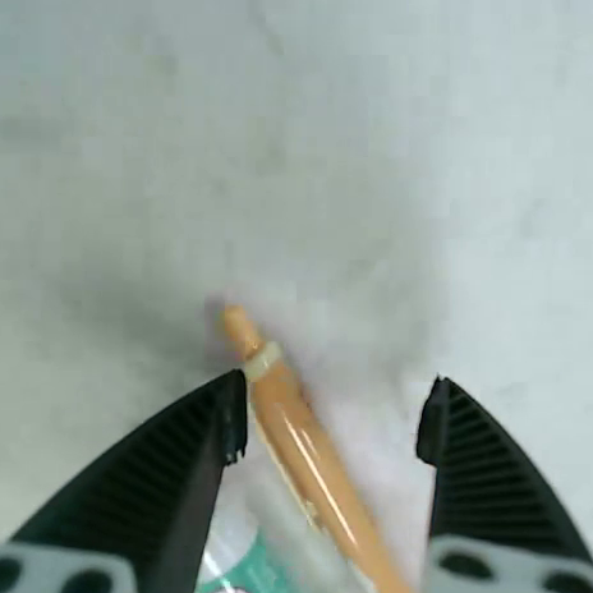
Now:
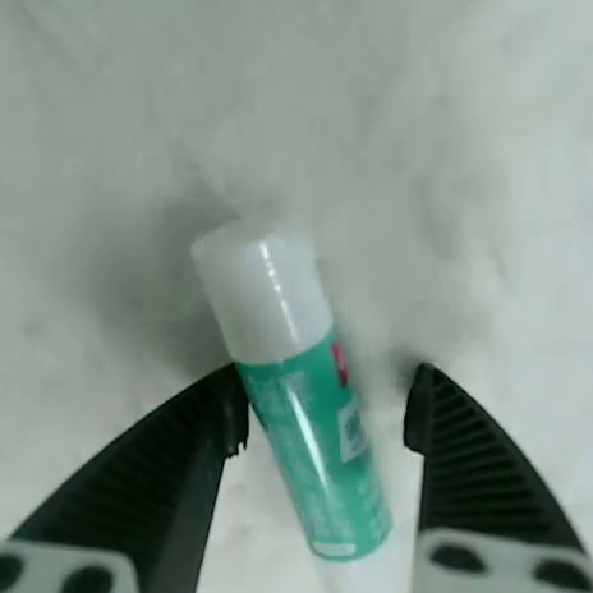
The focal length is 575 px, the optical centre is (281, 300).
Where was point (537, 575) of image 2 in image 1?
on the gripper
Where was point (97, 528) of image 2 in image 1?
on the gripper
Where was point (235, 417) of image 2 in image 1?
on the gripper
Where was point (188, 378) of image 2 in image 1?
hidden
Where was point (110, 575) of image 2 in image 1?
on the gripper
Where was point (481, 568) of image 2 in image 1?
on the gripper
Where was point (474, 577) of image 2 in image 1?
on the gripper
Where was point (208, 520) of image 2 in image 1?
on the gripper
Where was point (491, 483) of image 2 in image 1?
on the gripper
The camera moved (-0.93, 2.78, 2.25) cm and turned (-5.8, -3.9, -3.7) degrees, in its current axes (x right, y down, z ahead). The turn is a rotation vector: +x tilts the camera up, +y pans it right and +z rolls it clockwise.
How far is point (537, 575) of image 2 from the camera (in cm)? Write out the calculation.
Same point in image 1: it moves with the camera, so can't triangulate
Estimated depth ≈ 7.3 cm
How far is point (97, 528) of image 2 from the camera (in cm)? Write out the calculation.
Same point in image 1: it moves with the camera, so can't triangulate
Estimated depth ≈ 8.7 cm
